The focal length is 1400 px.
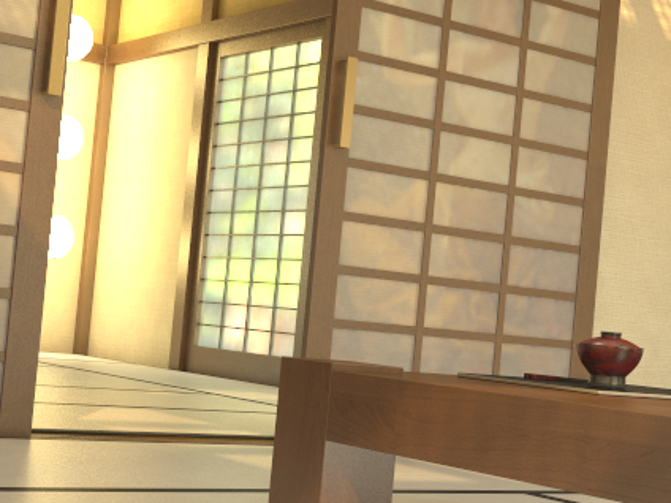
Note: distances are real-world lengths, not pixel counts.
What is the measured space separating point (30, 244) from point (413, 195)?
1.43 m

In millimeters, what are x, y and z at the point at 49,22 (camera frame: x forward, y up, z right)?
(4060, 660, -825)

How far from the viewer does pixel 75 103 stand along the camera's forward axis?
34.9 ft

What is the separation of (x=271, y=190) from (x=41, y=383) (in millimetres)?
2630

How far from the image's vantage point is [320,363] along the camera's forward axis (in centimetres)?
200

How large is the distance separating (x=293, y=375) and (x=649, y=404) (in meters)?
0.54

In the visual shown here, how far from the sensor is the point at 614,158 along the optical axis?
220 inches

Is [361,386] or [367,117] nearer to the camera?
[361,386]

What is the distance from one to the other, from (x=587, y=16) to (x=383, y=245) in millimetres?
1304

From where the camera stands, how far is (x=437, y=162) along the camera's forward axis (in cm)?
492

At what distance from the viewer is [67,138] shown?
985 centimetres

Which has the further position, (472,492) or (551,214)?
(551,214)

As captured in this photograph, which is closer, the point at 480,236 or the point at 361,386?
the point at 361,386

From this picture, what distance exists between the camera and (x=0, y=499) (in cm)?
276

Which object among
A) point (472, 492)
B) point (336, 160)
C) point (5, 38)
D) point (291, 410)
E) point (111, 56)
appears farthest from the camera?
point (111, 56)

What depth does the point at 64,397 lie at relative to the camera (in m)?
5.77

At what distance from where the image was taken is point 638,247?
5.67 m

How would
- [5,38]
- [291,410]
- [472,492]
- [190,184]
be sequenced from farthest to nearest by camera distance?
[190,184], [5,38], [472,492], [291,410]

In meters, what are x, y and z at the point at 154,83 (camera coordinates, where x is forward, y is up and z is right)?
(10.20, 1.22, -1.32)

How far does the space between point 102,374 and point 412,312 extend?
11.5 ft

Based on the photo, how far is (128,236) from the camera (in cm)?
1027

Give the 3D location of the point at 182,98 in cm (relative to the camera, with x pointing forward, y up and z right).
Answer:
(982, 107, -107)

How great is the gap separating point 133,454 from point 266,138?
527 cm
